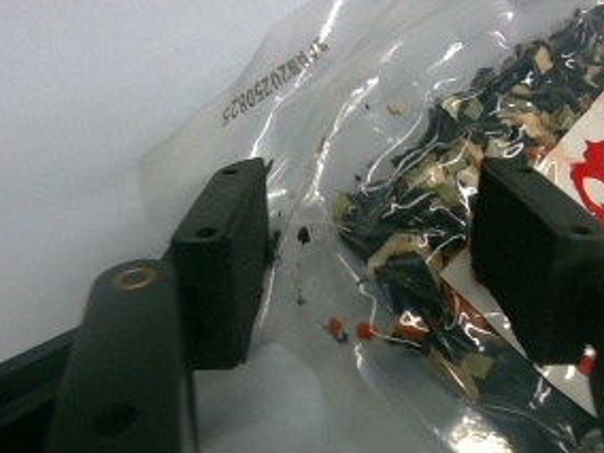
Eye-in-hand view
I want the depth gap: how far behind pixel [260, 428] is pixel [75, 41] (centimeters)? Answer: 2.3
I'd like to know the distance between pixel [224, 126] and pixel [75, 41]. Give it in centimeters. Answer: 4.1
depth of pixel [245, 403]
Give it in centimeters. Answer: 9.2
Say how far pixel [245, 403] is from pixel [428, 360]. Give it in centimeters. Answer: 3.7
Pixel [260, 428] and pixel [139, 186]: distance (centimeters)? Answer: 5.6
